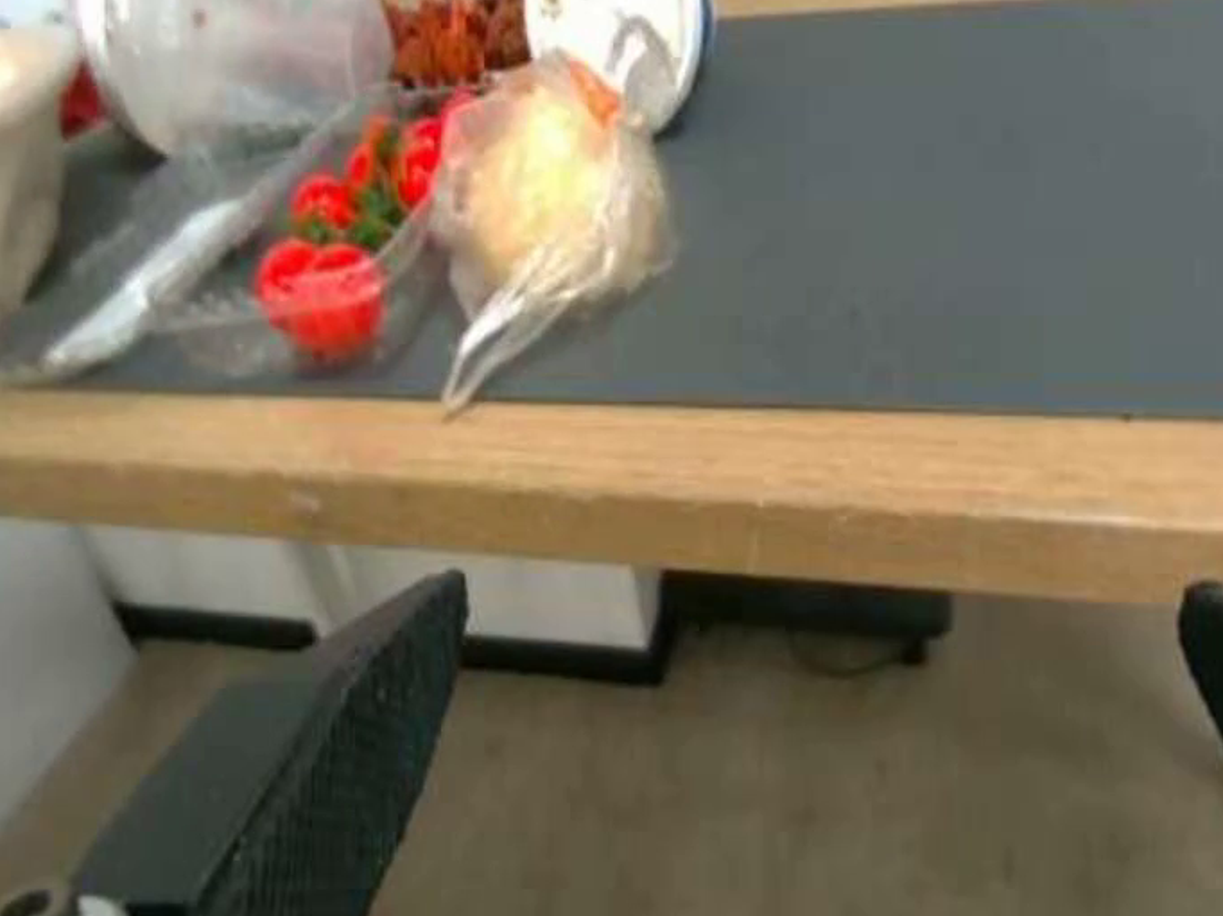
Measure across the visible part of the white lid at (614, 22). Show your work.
Real span: about 8.5 cm
Edge pixels: (526, 22), (705, 22)
Span in the image = 705 - 526 = 179 px
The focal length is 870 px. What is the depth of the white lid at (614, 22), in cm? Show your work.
Distance from the camera = focal length * real span / span in the image = 870 * 8.5 / 179 = 41.3 cm
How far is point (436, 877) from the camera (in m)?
1.046
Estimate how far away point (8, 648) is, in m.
1.185
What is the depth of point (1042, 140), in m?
0.363
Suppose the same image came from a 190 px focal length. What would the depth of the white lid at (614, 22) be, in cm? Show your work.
Distance from the camera = focal length * real span / span in the image = 190 * 8.5 / 179 = 9.0 cm
